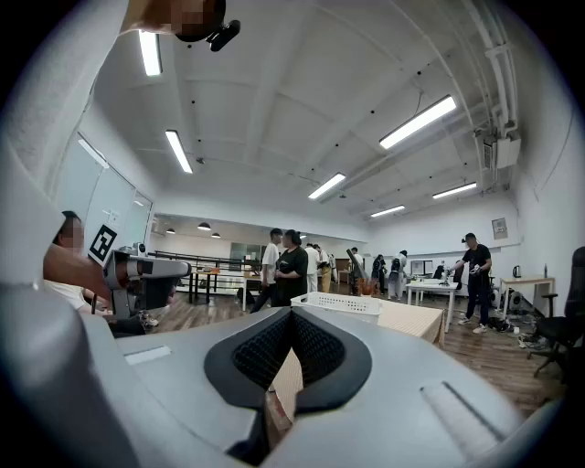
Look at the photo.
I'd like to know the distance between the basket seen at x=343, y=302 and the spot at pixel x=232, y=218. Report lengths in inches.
Around 152.7 in.

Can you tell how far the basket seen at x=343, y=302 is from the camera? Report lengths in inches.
Depth: 26.0 in.

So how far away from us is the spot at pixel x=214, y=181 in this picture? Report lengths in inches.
It's about 147.3 in away.

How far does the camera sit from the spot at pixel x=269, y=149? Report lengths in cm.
The depth is 292.7 cm.

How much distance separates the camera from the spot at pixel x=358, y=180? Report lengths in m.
About 3.488 m from the camera.

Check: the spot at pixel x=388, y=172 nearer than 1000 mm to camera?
No

